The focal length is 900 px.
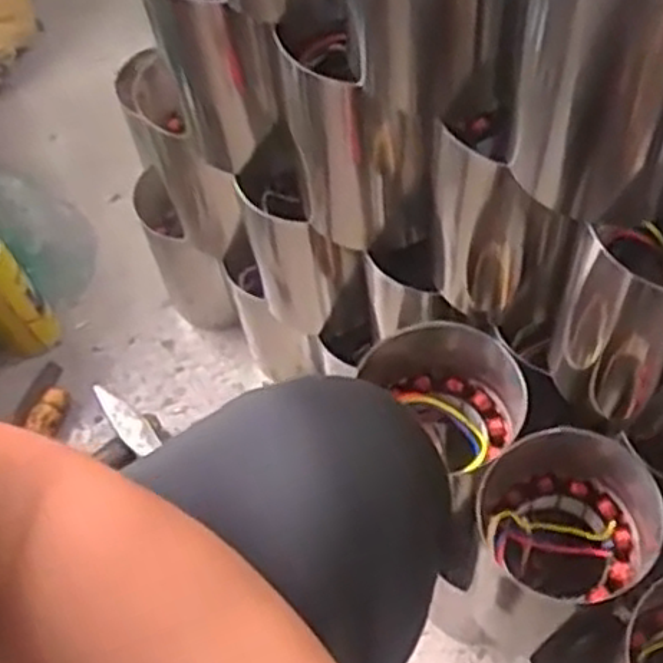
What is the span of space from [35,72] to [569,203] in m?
0.946

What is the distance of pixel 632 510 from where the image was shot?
24.92 inches

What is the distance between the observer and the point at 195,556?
0.355m

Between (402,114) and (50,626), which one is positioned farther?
(402,114)

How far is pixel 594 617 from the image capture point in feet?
2.147

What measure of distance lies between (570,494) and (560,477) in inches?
0.60

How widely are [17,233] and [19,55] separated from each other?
0.267 metres

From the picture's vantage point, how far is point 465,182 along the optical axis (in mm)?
586

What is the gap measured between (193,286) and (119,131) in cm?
27.8

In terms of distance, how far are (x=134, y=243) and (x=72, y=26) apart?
39.0cm

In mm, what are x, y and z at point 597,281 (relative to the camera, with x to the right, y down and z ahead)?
(169, -31, 559)

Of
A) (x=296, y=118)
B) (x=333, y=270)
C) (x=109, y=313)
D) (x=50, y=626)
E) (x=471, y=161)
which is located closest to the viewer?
(x=50, y=626)

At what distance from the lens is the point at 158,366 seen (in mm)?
1030

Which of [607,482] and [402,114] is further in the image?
[607,482]

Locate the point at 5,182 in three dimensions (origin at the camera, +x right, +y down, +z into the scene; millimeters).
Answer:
(-391, -174, 1166)

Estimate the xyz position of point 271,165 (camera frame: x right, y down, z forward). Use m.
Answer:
(-0.047, -0.138, 0.793)

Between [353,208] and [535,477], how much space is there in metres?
0.241

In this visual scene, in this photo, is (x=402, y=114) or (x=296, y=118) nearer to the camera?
(x=402, y=114)

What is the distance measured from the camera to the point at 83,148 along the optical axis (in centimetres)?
119.8

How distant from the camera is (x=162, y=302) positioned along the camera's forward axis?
1051mm

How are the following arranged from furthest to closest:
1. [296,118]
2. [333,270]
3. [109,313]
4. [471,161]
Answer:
[109,313] > [333,270] > [296,118] > [471,161]

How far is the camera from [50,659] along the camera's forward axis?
33.4cm

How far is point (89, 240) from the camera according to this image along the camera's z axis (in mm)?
1121
